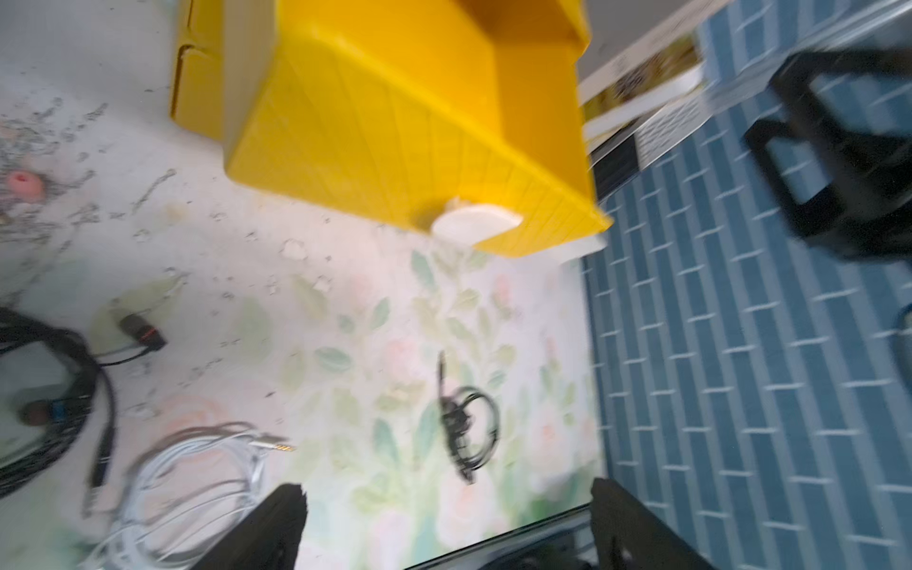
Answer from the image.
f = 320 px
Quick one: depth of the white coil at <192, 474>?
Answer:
19.9 centimeters from the camera.
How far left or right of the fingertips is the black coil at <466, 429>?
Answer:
Looks like 2.4 centimeters to the right.
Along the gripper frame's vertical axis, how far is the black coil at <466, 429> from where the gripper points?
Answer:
It's 19.7 centimeters down.
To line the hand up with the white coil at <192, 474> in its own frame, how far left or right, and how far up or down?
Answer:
It's 15.8 centimeters to the left and 8.9 centimeters down.
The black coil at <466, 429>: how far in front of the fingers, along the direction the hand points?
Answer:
Approximately 20.6 centimeters.
